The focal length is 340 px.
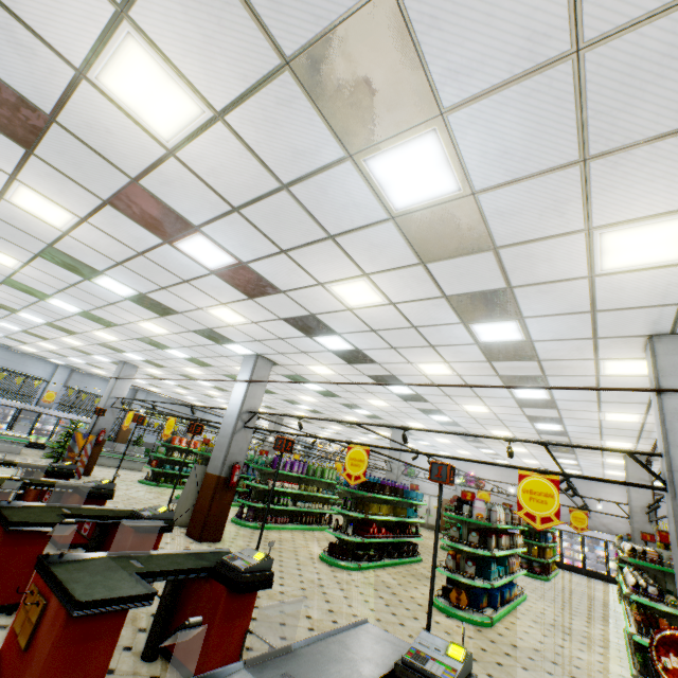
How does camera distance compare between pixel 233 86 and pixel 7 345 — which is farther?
pixel 7 345

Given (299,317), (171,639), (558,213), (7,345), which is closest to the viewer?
(171,639)

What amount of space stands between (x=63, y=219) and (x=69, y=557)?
4857 millimetres

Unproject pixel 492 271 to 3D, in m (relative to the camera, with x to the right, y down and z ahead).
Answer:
(1.97, -0.87, 4.37)

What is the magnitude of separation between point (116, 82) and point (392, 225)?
2.94 metres

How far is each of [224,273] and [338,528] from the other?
27.0 feet

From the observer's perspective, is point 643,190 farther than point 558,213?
No

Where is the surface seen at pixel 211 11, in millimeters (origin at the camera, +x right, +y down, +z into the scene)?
(-899, -2308, 2387)

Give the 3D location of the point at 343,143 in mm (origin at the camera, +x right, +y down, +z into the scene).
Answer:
(44, -1802, 3125)

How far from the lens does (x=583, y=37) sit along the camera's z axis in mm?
2111

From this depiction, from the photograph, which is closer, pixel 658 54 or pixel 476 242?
pixel 658 54

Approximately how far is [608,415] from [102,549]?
1114 centimetres

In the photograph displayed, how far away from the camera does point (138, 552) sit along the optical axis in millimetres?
3752

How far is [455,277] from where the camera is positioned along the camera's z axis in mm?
4637

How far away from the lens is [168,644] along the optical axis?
12.2 feet

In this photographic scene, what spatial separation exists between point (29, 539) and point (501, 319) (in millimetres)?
6968

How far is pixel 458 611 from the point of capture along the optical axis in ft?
23.3

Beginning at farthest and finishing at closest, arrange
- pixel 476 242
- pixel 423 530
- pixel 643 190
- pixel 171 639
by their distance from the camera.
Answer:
pixel 423 530
pixel 476 242
pixel 643 190
pixel 171 639

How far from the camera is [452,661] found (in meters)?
2.47

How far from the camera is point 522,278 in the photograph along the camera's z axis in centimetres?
436

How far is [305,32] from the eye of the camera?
2.39m

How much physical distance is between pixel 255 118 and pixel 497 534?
10053 millimetres

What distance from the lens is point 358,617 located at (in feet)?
19.8
